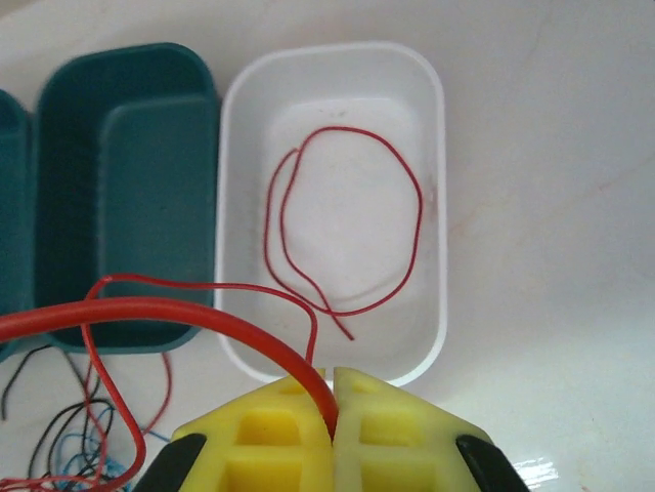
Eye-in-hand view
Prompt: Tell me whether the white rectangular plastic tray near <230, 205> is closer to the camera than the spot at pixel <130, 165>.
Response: yes

